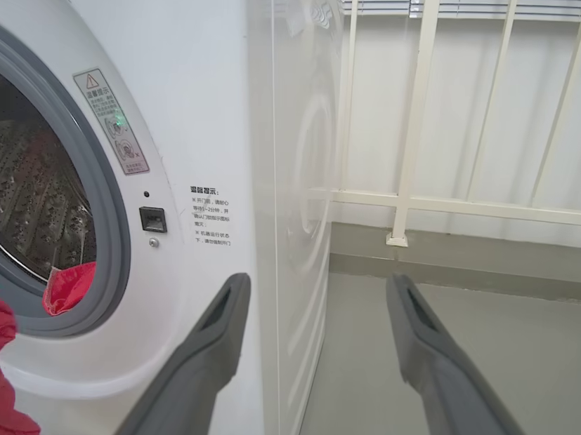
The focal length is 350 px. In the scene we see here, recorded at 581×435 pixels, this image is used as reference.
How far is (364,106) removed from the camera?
1.040m

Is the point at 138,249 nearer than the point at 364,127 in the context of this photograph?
Yes

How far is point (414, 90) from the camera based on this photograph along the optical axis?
90.9 centimetres

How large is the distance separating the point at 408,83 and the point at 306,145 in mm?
764

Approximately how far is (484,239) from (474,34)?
660 mm

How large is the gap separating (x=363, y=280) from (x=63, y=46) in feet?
2.966

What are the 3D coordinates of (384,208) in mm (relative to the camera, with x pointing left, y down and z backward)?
(-315, -31, -1154)

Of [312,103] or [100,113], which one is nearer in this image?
[100,113]

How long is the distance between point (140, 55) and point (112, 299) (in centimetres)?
23.4

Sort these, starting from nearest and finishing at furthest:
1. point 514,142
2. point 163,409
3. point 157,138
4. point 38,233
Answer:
point 163,409 → point 157,138 → point 38,233 → point 514,142

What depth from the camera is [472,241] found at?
1.170m

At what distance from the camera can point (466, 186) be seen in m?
1.083

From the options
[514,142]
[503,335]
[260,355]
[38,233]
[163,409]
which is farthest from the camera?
[514,142]

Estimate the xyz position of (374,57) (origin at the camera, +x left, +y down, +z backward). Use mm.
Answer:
(-240, -460, -986)

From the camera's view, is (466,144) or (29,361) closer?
(29,361)

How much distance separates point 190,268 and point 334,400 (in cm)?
49.7

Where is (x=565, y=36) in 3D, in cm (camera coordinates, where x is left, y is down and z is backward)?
(-74.6, -49.3, -88.5)

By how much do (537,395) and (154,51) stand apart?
2.777 feet

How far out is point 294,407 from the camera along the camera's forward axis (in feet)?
1.570

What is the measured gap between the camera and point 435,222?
47.21 inches

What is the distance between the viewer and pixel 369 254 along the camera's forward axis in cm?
105.5

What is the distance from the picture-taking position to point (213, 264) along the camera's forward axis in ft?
0.890

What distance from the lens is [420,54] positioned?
34.62 inches
